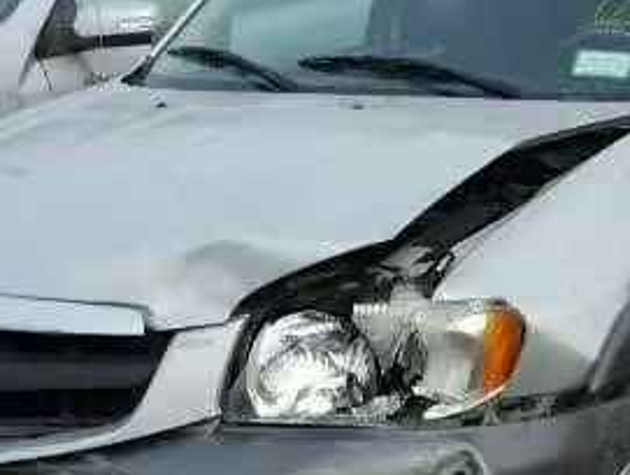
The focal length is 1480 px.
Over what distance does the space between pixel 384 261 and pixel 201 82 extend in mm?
1413

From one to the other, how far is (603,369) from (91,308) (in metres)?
0.91

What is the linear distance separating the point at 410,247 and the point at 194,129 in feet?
2.83

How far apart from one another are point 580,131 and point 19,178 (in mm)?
1187

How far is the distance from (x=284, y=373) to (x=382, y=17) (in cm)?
163

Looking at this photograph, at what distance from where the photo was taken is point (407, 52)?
12.2 feet

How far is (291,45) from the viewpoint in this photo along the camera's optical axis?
3.96m

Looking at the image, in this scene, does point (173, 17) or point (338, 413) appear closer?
point (338, 413)

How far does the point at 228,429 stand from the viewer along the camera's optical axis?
2496mm

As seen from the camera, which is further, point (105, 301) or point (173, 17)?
point (173, 17)

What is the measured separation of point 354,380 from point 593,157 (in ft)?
2.48

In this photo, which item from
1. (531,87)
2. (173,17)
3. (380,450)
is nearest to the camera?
(380,450)

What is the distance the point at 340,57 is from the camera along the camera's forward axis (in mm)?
3807

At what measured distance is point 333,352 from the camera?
2568 mm

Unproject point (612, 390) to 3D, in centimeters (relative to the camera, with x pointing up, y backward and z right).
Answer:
(-27, -265, 54)

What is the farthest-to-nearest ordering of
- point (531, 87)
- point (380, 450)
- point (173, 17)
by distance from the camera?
1. point (173, 17)
2. point (531, 87)
3. point (380, 450)

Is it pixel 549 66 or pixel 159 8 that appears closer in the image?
pixel 549 66

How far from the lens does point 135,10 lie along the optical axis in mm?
5422

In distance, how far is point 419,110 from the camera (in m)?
3.39

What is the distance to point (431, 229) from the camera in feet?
9.10

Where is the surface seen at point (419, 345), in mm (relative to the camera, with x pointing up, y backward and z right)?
(-186, -2543, 180)

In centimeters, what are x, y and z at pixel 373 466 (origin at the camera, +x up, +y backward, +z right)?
(-37, -241, 10)

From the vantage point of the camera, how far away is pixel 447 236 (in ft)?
9.00
